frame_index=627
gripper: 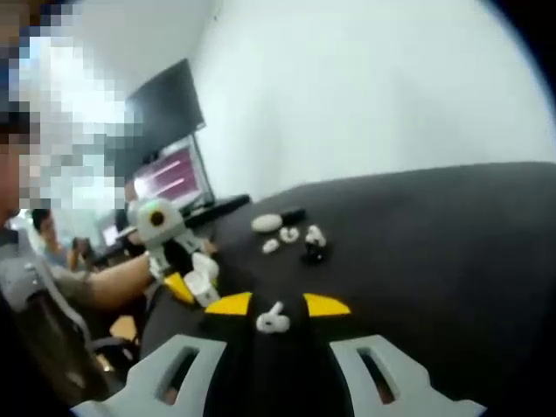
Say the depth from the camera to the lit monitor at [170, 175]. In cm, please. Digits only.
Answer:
73.1
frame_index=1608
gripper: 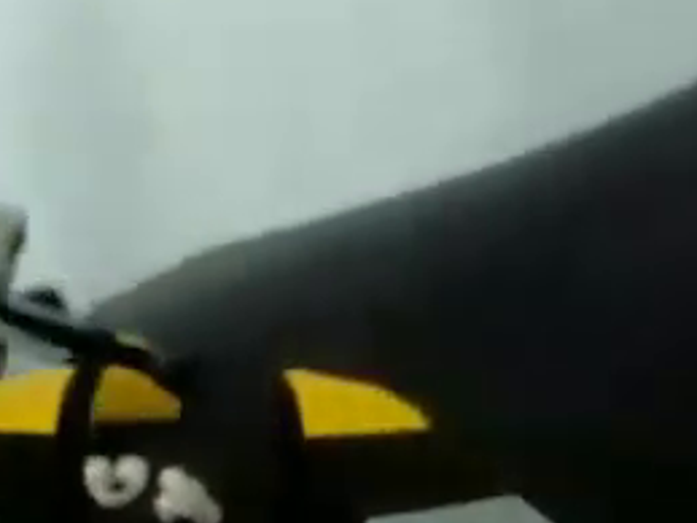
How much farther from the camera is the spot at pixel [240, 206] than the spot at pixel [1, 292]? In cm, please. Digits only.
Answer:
50.4
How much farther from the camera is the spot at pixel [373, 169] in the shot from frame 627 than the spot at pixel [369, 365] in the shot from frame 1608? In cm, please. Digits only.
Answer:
31.0
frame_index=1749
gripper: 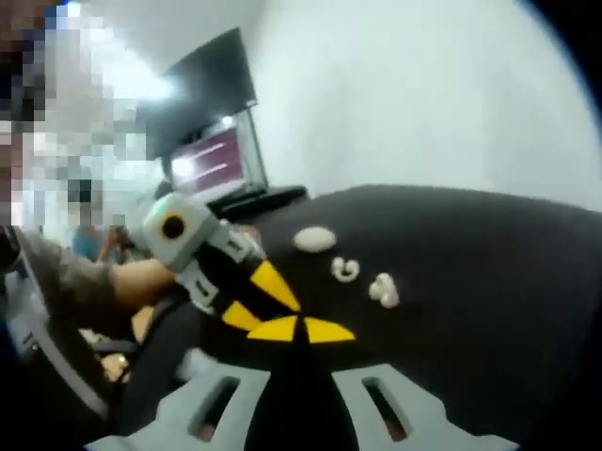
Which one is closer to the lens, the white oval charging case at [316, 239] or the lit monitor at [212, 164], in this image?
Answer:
white oval charging case
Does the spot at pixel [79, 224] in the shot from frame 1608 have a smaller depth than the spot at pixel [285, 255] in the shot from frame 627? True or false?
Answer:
False
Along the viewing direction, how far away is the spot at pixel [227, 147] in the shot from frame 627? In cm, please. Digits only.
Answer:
144.9
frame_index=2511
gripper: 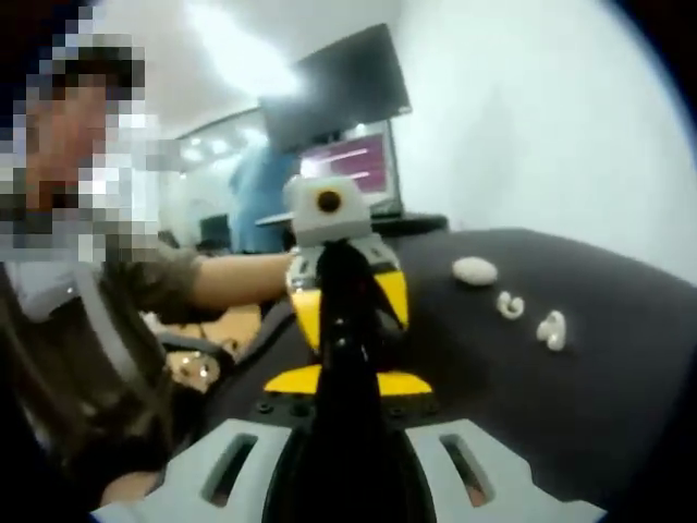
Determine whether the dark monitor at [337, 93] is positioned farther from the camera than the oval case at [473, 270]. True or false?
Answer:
True
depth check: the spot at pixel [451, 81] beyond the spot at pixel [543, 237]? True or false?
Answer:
True
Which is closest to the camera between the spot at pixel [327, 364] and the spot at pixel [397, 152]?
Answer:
spot at pixel [327, 364]
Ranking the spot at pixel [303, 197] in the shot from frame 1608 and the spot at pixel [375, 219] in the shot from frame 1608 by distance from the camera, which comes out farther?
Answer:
spot at pixel [303, 197] in the shot from frame 1608
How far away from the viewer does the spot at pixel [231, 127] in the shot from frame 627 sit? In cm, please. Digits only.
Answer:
128.7
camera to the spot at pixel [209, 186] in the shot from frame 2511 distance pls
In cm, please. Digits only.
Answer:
250.8
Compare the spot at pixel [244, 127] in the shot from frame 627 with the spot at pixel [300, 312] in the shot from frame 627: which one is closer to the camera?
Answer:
spot at pixel [300, 312] in the shot from frame 627
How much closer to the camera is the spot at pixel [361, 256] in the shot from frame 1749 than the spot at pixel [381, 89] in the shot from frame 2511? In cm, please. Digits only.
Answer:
31.7
